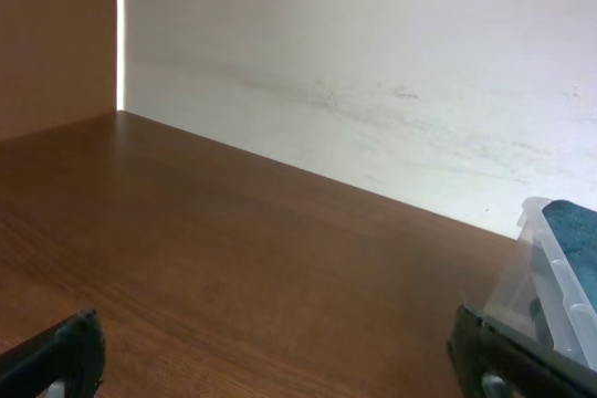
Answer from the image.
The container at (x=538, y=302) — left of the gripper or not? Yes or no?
No.

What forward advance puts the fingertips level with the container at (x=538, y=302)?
11.6cm.

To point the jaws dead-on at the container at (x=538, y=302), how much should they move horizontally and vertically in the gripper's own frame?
Right 17.5cm, then down 9.6cm.

